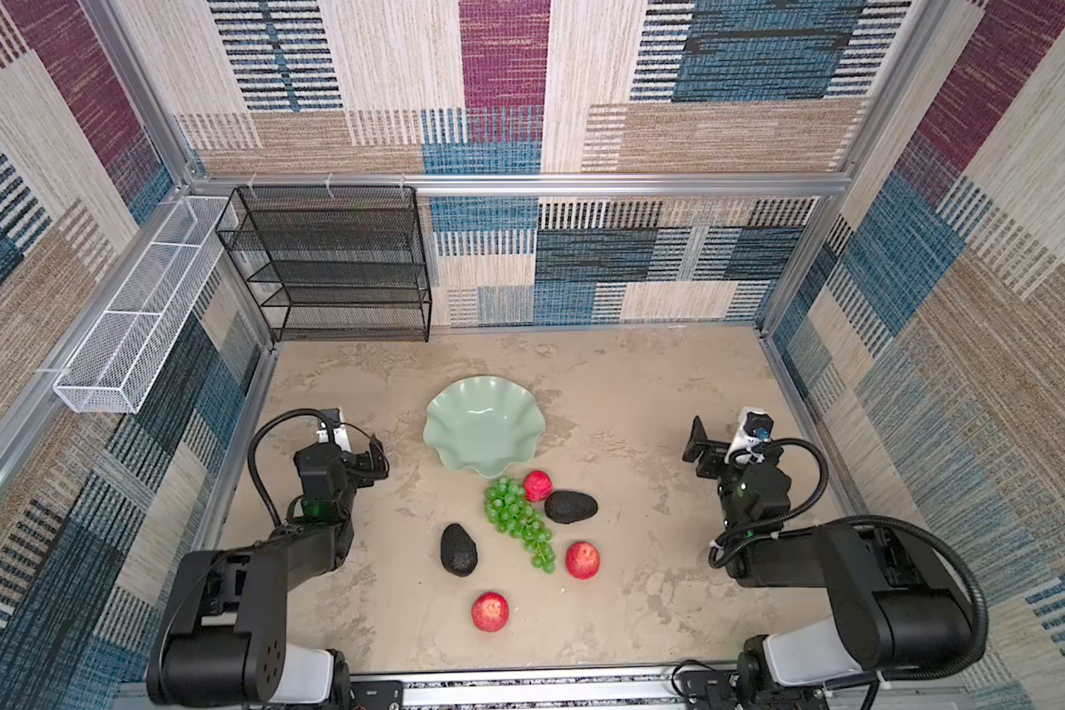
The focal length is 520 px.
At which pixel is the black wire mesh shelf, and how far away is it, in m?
(321, 262), 1.126 m
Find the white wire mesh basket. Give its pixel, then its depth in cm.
(112, 372), 71.2 cm
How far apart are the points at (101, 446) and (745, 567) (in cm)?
91.6
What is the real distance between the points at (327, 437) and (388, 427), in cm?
27.6
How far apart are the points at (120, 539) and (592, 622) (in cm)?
73.3
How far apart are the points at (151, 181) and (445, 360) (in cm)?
62.4
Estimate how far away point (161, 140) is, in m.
0.872
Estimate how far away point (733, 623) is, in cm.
82.4
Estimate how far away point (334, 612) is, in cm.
83.8
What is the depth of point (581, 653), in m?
0.802
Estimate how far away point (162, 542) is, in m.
0.879
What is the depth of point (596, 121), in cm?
89.8
